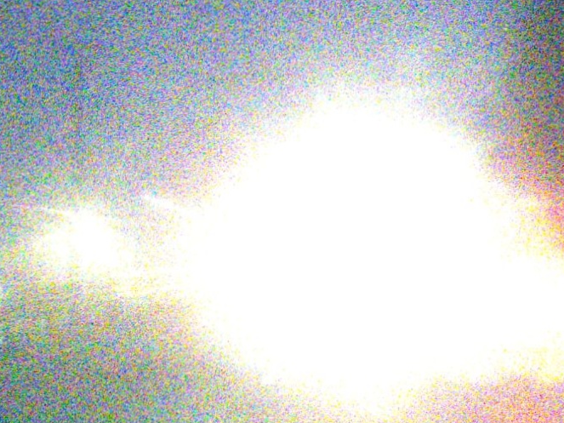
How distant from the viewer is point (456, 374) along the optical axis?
29.4 metres

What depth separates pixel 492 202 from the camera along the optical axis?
2956cm

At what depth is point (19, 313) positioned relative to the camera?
4401cm

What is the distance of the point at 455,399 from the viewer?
2943cm

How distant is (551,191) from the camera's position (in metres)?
29.6

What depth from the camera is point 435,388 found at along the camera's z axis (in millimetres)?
29436

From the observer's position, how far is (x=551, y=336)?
29375 mm
